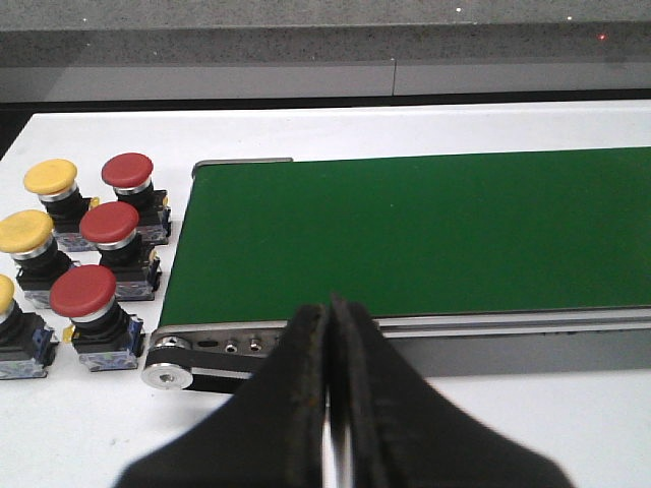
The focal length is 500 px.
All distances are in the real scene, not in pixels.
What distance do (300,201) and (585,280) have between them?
19.3 cm

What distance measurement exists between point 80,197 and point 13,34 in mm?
238

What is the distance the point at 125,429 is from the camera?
0.318 meters

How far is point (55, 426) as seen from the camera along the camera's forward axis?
1.047 ft

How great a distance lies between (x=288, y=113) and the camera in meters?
0.574

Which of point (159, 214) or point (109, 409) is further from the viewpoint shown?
point (159, 214)

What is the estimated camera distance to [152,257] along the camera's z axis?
1.236 ft

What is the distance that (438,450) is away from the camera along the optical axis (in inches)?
2.39

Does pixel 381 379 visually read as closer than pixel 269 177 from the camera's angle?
Yes

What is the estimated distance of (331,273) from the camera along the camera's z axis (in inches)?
12.40

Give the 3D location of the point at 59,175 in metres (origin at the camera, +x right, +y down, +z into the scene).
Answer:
(-0.202, -0.035, 0.381)

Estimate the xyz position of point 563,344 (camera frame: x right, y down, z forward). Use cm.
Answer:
(16.5, 8.5, 35.0)

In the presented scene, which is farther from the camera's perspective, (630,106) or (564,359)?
(630,106)

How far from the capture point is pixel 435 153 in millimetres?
517

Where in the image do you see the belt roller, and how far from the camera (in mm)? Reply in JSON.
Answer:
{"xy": [167, 374], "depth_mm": 277}

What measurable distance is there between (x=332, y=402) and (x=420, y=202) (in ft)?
0.866

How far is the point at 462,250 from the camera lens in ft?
1.070

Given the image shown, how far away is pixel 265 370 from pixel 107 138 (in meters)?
0.525
